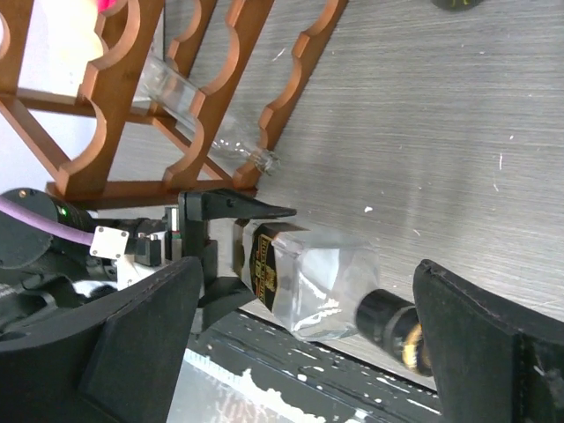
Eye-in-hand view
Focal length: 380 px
Between the spot at pixel (82, 84) and the spot at pixel (404, 34), the more distant from the lens is the spot at pixel (404, 34).
Measured from the camera, the farther of the spot at pixel (330, 263) and the spot at pixel (549, 21) is the spot at pixel (549, 21).
The depth of the spot at pixel (200, 139) is 0.425 meters.
